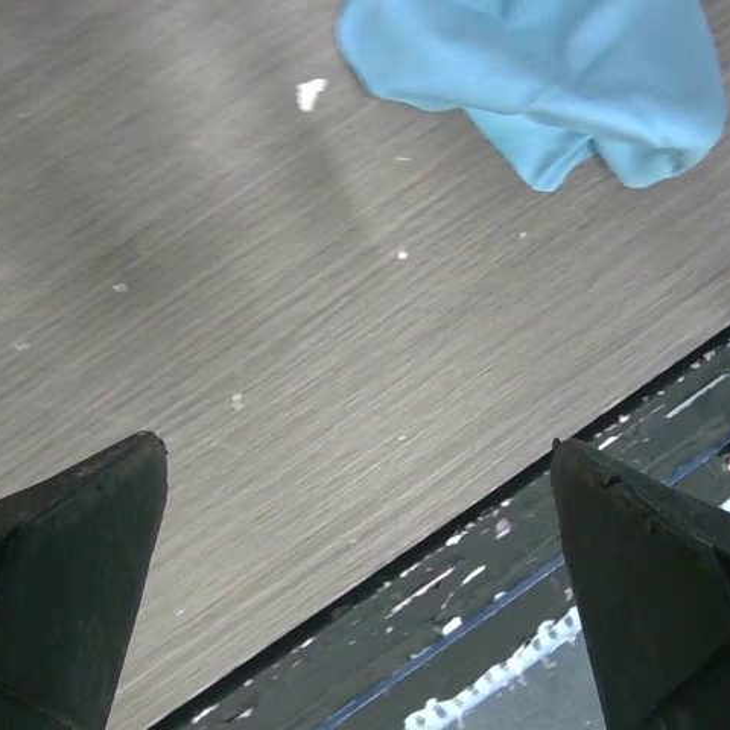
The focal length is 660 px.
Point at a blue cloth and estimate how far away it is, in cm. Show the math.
Location: (580, 79)
Opposite edges: (374, 95), (724, 95)
Apparent span = 724 - 374 = 350 px
Actual span ≈ 10.6 cm
Distance from the camera = focal length * actual span / apparent span = 660 * 10.6 / 350 = 20.0 cm
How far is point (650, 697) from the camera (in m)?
0.10
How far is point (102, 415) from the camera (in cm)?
21.9
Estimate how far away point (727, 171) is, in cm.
27.1
